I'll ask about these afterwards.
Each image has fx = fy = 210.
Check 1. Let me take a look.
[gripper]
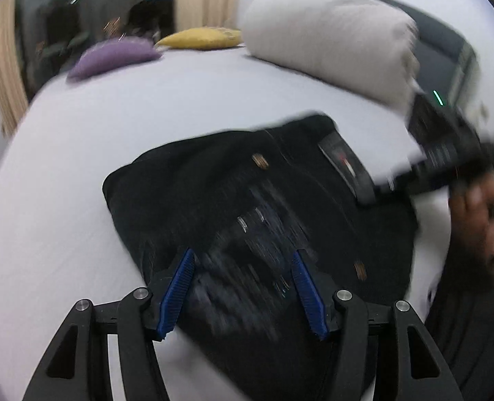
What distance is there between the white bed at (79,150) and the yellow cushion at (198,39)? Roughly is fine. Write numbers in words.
Eighty-nine centimetres.

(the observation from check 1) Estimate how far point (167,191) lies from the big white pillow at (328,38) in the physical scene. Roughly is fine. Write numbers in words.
Sixty centimetres.

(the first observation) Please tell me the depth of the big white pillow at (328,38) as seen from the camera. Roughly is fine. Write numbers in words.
Forty-three centimetres.

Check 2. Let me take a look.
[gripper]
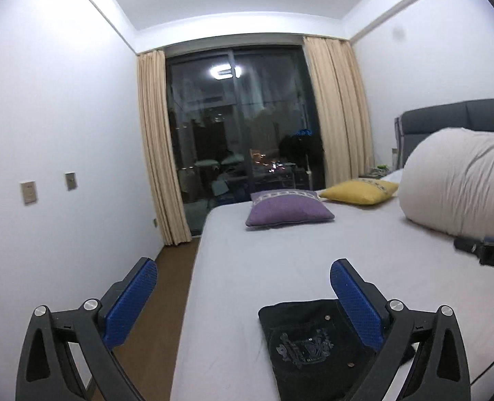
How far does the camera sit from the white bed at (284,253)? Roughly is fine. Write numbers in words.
Sixty-eight centimetres.

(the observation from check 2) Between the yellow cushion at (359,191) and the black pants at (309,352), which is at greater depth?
The yellow cushion.

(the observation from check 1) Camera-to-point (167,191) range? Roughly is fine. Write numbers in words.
Sixteen centimetres.

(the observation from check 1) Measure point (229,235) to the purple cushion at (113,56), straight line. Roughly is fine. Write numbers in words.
Eighty-seven centimetres.

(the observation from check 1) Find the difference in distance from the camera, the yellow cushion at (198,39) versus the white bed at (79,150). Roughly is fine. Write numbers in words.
Fifty-four centimetres.

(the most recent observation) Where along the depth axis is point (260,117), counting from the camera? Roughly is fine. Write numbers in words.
Two hundred eighty-seven centimetres.

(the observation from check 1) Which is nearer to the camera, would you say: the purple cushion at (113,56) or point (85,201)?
Point (85,201).

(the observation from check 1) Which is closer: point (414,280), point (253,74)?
Point (414,280).

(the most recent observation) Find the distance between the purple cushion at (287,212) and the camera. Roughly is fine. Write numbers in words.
Ninety-five centimetres.

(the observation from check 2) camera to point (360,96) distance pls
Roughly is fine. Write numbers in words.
Two hundred sixty-two centimetres.

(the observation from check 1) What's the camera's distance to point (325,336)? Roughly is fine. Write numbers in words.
Six centimetres.

